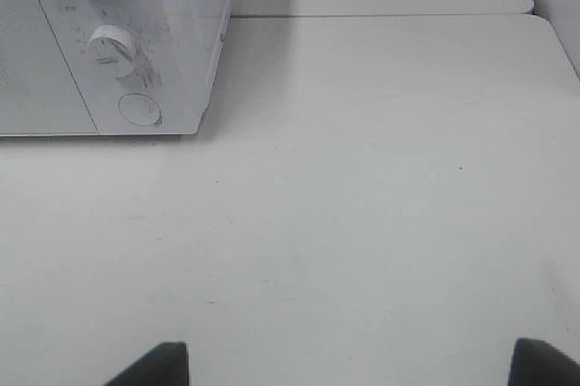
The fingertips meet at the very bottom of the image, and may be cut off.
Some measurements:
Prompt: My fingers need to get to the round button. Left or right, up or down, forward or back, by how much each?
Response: Left 17.8 centimetres, then up 0.6 centimetres, then forward 40.2 centimetres

